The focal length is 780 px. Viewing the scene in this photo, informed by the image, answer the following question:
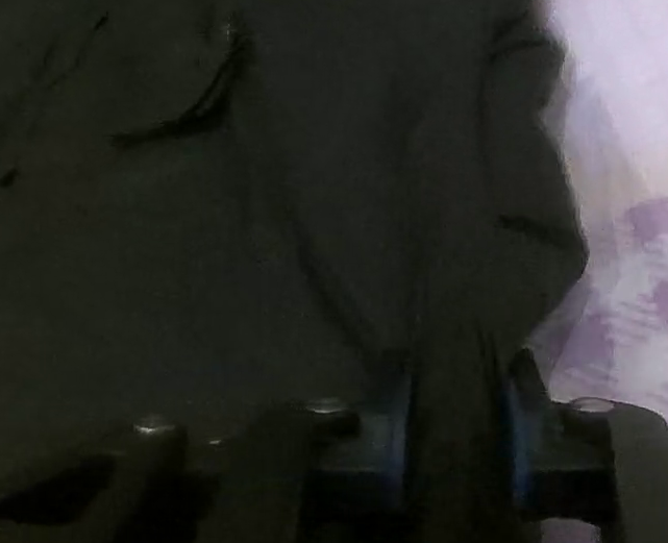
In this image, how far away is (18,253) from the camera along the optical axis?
0.314m

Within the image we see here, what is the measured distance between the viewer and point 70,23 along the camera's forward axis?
1.490 ft

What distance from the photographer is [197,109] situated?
309 millimetres

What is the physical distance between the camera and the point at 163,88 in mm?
333

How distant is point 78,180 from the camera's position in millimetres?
324

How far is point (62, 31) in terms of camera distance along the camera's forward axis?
454 millimetres

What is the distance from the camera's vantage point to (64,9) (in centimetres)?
46.8

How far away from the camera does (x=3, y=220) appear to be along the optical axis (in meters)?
0.338
